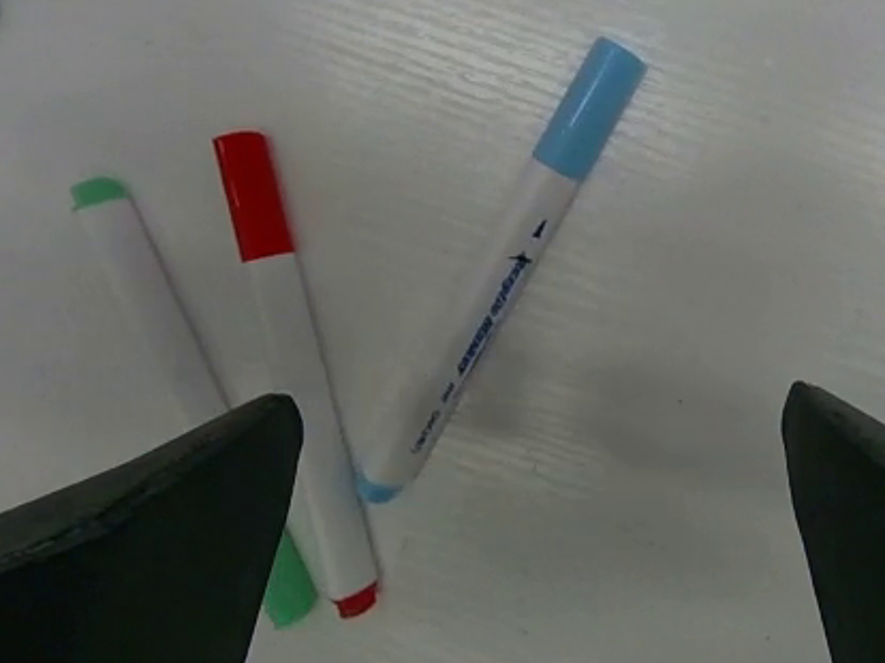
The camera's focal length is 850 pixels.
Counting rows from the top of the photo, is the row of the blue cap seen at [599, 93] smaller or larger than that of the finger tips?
Smaller
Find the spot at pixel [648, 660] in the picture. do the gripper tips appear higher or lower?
Higher
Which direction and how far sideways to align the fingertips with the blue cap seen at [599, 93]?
Right by 1.2 centimetres
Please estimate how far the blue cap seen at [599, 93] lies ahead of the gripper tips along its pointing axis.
7.4 centimetres
